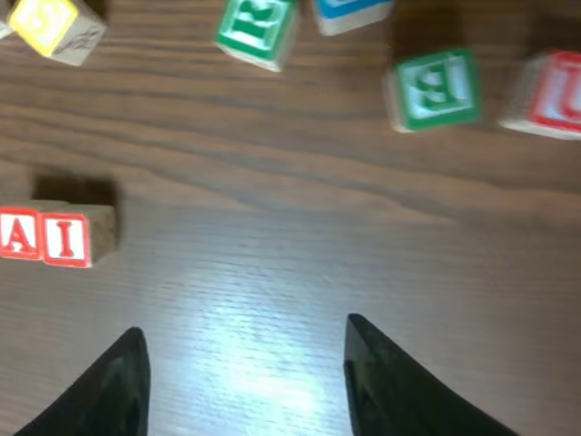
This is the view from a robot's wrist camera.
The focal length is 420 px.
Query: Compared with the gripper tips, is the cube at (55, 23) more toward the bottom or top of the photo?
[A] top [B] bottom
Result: A
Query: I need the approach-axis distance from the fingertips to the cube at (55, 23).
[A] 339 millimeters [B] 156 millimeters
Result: B
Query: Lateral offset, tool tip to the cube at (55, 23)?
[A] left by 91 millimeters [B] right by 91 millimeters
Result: A
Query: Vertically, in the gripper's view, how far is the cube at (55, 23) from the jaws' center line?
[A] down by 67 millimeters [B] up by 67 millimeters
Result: B
